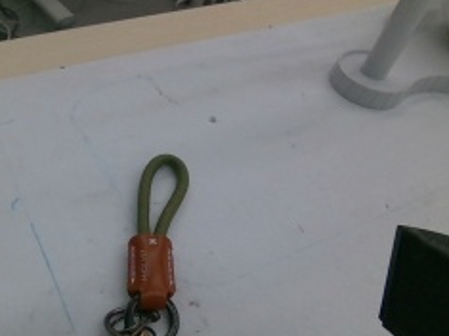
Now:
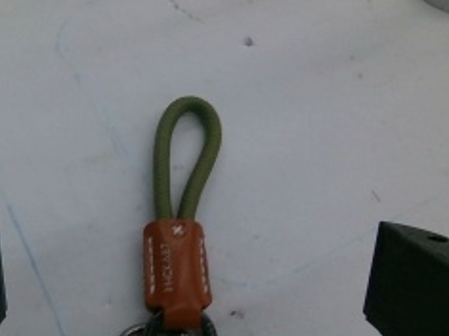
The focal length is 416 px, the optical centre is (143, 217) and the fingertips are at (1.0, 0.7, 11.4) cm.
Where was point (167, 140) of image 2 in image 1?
[148, 183]
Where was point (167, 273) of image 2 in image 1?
[143, 269]
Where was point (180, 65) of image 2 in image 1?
[161, 133]
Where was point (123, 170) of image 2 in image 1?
[115, 203]
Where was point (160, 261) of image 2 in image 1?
[139, 261]
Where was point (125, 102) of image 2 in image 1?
[119, 156]
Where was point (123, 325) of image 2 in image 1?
[111, 307]
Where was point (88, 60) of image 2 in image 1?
[94, 127]
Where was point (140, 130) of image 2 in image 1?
[129, 176]
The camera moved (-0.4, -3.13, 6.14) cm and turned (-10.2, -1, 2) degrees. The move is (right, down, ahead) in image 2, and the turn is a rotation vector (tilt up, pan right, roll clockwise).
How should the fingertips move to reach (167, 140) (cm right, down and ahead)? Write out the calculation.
Match in image 1: (148, 183)
Lens distortion: small
Without the rotation = (148, 183) rotated by (10.2, 1, -2) degrees = (153, 106)
Disparity in y = 106 − 140 = -34 px
Pixels from centre = 106 − 217 = -111 px
Depth = (focal length × move down − pixels from centre × move ahead) ÷ disparity = (416 × (-3.13) − (-111) × 6.14) ÷ (-34) = (-1302.08 − (-681.54)) ÷ (-34) = -620.54 ÷ (-34) = 18.3 cm
Right of the camera = (x − centre x) × depth ÷ focal length = (167 − 143) × 18.3 ÷ 416 = 1.1 cm
Down from the camera = (y − centre y) × depth ÷ focal length = (140 − 217) × 18.3 ÷ 416 = -3.4 cm
From the fingertips = (right, down, depth) − fingertips = (1.1, -3.4, 18.3) − (1.0, 0.7, 11.4) = (0.1, -4.1, 6.9) cm
Is that point where the fingertips would close? no
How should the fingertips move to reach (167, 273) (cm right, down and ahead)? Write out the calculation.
Match in image 1: (143, 269)
Lens distortion: small
Without the rotation = (143, 269) rotated by (10.2, 1, -2) degrees = (151, 195)
Disparity in y = 195 − 273 = -78 px
Pixels from centre = 195 − 217 = -22 px
Depth = (focal length × move down − pixels from centre × move ahead) ÷ disparity = (416 × (-3.13) − (-22) × 6.14) ÷ (-78) = (-1302.08 − (-135.08)) ÷ (-78) = -1167 ÷ (-78) = 15.0 cm
Right of the camera = (x − centre x) × depth ÷ focal length = (167 − 143) × 15.0 ÷ 416 = 0.9 cm
Down from the camera = (y − centre y) × depth ÷ focal length = (273 − 217) × 15.0 ÷ 416 = 2.0 cm
From the fingertips = (right, down, depth) − fingertips = (0.9, 2.0, 15.0) − (1.0, 0.7, 11.4) = (-0.1, 1.3, 3.6) cm
Is that point where the fingertips would close? no
